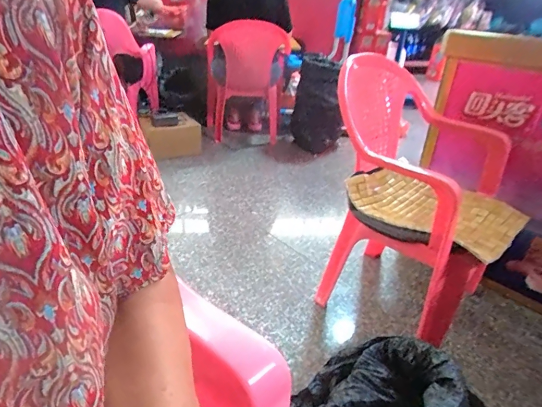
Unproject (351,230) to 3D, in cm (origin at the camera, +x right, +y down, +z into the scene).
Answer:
(20.9, 7.2, 102.2)

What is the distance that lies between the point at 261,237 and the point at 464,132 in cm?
74.8

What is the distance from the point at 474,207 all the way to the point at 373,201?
249 millimetres

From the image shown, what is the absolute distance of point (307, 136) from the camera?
252.8cm

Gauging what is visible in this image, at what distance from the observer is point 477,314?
118.9 centimetres

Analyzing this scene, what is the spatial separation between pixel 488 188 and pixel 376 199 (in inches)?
14.03

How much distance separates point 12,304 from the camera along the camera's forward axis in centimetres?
16.6

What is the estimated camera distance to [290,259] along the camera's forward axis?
1349mm

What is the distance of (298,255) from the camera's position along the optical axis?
1.38m

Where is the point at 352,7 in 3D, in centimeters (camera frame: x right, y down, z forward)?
(54.1, -131.7, 262.3)

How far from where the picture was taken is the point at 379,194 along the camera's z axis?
3.486 ft

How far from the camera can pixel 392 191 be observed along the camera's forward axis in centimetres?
111.4

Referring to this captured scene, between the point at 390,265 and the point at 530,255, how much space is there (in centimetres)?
40.1

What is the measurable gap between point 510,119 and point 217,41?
63.68 inches

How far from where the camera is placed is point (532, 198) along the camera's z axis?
1067mm

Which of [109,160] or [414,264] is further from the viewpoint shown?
[414,264]

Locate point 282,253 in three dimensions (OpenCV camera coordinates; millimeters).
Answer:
(40, 178, 1370)

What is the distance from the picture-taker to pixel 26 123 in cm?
17.2

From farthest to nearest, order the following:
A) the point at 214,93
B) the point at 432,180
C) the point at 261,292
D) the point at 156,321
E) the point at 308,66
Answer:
the point at 308,66 > the point at 214,93 > the point at 261,292 > the point at 432,180 > the point at 156,321

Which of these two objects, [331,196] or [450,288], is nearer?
[450,288]

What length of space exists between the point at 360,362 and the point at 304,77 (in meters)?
2.27

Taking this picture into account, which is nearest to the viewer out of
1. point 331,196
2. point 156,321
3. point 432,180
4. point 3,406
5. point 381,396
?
point 3,406

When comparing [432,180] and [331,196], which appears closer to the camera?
[432,180]
